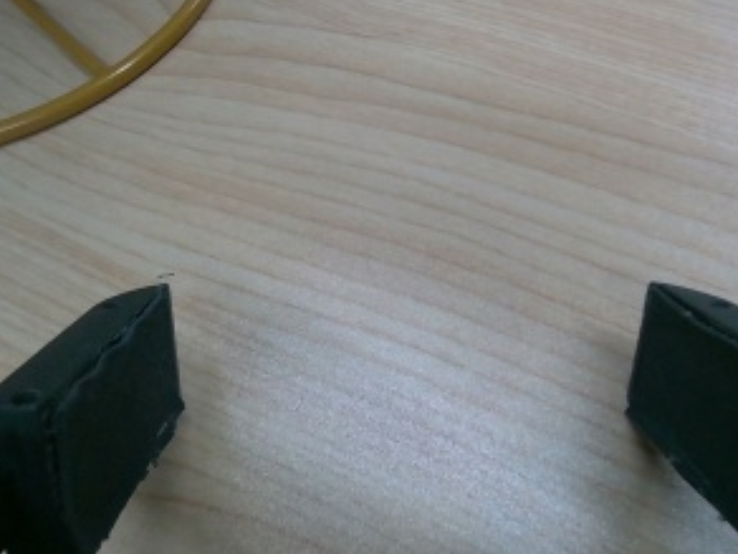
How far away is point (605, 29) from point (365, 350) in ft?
0.379

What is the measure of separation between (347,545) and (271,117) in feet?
0.341

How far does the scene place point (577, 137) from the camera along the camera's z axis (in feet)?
0.451

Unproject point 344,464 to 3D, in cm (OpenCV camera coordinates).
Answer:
(-0.5, 3.6, 10.5)

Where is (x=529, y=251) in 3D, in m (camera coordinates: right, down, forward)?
(0.036, -0.006, 0.124)

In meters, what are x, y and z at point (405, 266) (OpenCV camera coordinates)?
(0.008, -0.002, 0.123)

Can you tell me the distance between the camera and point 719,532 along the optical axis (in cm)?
9.7

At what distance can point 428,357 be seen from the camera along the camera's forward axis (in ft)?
0.372

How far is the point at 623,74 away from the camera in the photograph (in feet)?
0.480

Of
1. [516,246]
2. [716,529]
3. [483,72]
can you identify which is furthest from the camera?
[483,72]

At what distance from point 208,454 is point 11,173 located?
9.4 centimetres

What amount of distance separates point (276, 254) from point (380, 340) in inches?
1.25

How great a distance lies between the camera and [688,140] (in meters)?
0.135

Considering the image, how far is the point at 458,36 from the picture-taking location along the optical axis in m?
0.156

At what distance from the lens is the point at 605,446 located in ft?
0.342

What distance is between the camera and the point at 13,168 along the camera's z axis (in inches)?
5.55

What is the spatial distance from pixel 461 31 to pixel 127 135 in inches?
3.82

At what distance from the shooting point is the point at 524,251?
12.4 cm

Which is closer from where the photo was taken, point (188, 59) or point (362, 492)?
point (362, 492)

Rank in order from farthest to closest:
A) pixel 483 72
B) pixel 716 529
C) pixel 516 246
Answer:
1. pixel 483 72
2. pixel 516 246
3. pixel 716 529

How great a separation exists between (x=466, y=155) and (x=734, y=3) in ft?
0.312

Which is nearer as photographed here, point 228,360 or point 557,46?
point 228,360

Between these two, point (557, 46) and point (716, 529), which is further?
point (557, 46)
